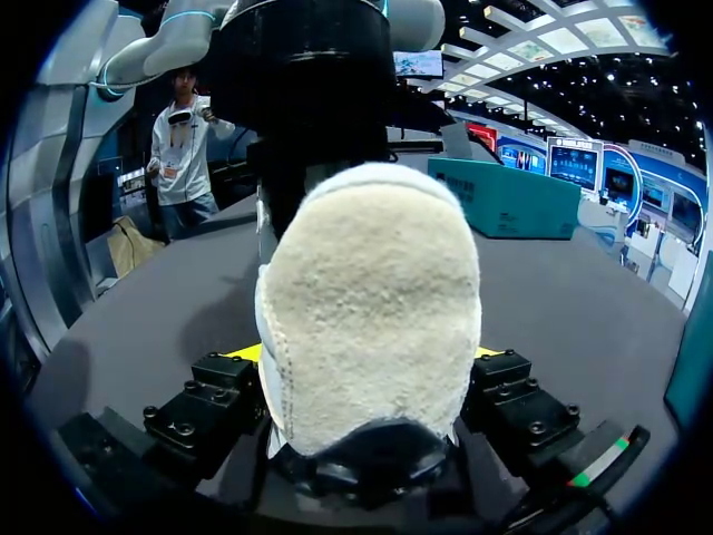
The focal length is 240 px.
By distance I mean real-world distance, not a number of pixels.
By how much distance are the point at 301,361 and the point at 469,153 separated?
34.38 inches

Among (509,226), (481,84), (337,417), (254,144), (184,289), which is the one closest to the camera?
(337,417)

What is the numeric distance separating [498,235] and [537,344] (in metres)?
0.296

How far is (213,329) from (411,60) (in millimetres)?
7078

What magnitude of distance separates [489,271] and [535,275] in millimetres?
76

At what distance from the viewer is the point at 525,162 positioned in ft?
15.829

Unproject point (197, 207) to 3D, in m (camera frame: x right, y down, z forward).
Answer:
(-0.980, -0.292, 1.151)

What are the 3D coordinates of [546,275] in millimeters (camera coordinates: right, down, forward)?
(266, 28, 262)

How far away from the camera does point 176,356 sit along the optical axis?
0.129 meters

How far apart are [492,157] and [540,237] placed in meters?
2.808

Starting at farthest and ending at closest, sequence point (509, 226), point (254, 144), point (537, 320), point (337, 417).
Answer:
point (509, 226)
point (537, 320)
point (254, 144)
point (337, 417)

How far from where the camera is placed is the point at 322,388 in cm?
5.0

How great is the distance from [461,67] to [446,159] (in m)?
6.369

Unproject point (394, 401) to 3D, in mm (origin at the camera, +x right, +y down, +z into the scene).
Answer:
(8, 35, 49)

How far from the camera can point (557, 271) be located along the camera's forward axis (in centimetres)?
27.3

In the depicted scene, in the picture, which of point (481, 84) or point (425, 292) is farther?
point (481, 84)

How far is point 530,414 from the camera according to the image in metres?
0.042

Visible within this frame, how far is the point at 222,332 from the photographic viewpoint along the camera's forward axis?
16.3 centimetres

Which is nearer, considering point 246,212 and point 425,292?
point 425,292

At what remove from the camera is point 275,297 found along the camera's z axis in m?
0.053

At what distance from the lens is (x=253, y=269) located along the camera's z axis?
0.889 feet

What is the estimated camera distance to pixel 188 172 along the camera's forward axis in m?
1.048

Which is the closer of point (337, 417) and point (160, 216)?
point (337, 417)
